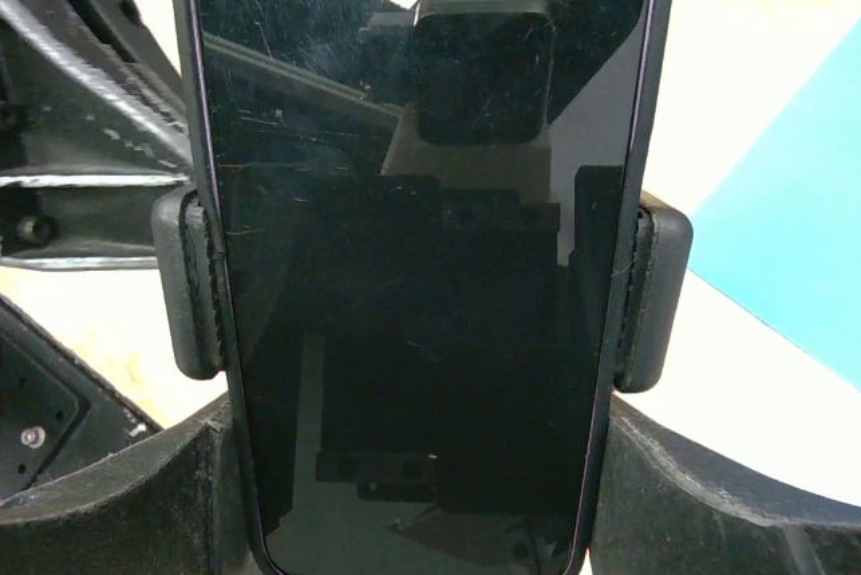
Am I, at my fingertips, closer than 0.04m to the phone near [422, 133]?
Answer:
no
